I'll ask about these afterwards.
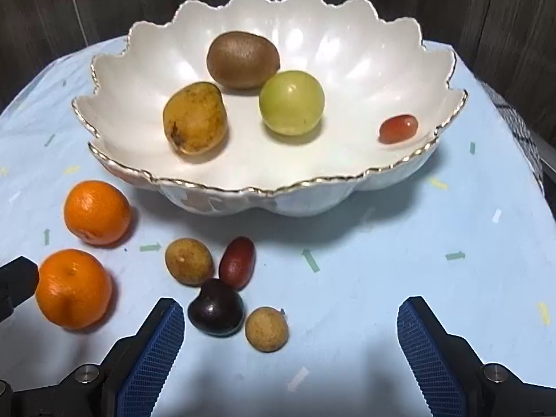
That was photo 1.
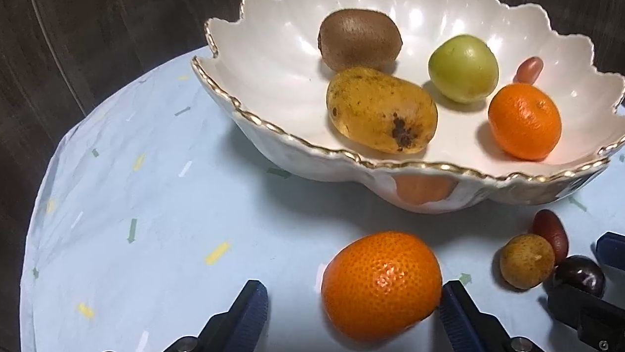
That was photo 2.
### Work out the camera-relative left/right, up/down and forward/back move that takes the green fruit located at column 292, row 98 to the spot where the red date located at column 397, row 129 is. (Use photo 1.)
Right by 74 mm, down by 19 mm, forward by 4 mm.

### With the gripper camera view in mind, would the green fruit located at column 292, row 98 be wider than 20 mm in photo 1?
Yep.

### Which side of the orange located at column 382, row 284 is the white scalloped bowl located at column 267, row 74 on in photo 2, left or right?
Left.

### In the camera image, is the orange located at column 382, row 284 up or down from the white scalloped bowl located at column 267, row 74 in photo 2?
Down.

